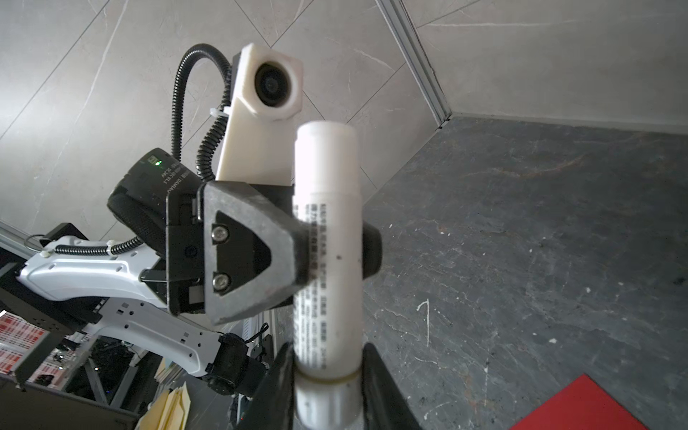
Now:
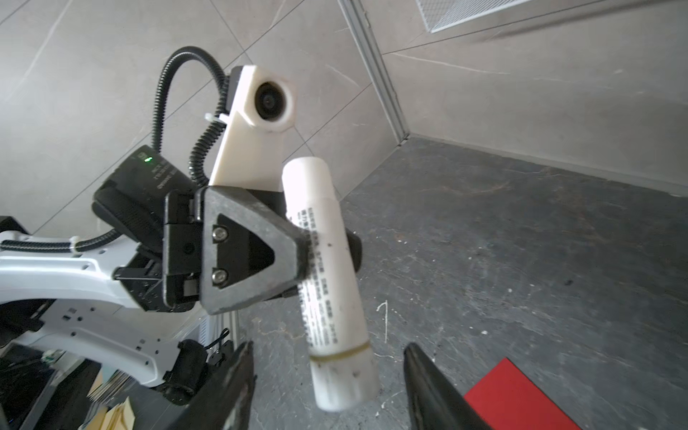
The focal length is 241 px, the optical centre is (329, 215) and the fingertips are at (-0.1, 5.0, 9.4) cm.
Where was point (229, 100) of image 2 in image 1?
[232, 90]
